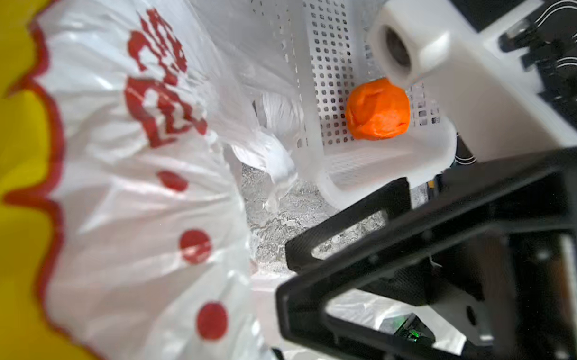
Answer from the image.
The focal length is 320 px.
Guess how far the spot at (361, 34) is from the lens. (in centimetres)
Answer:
It's 45.6 cm away.
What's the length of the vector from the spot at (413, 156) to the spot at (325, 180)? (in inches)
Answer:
Roughly 7.9 in in a straight line.
